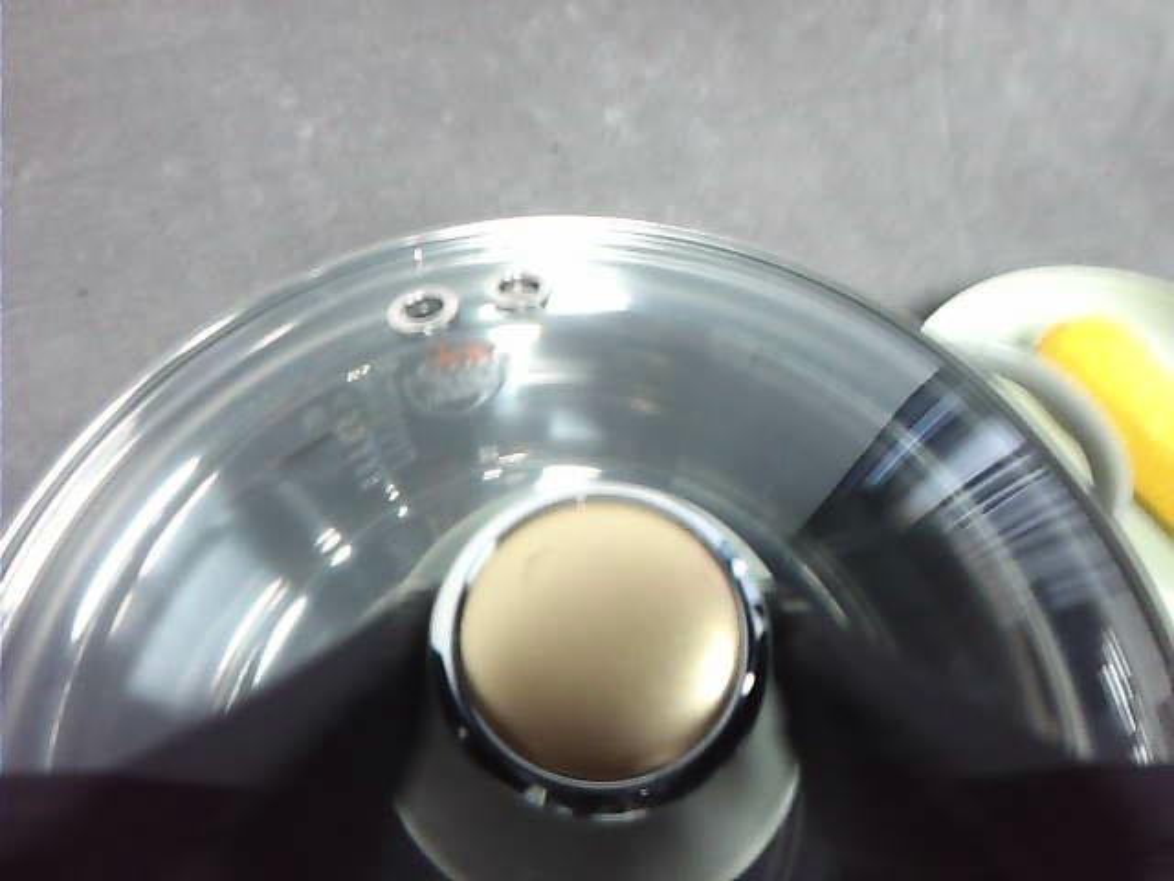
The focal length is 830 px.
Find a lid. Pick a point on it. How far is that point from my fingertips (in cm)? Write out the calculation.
Where the fingertips would meet: at (600, 610), depth ≈ 13.3 cm
Lid: at (270, 487), depth ≈ 20.6 cm
Forward = object depth - fingertip depth = 20.6 - 13.3 = 7.3 cm
Right of the fingertips ≈ -8.1 cm
Down from the fingertips ≈ -1.6 cm
Distance = sqrt(forward^2 + right^2 + down^2) = sqrt(7.3^2 + (-8.1)^2 + (-1.6)^2) = 11.0 cm
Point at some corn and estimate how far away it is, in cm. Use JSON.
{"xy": [1097, 353], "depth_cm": 33.7}
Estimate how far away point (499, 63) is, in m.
0.45
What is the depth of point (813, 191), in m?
0.42
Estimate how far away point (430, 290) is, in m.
0.21
